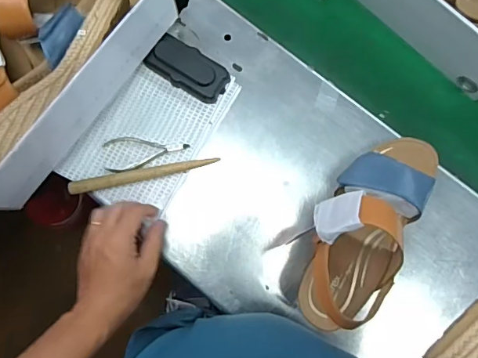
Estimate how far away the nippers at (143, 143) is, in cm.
53.2
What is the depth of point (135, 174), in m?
0.52
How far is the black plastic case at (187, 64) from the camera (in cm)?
55.1
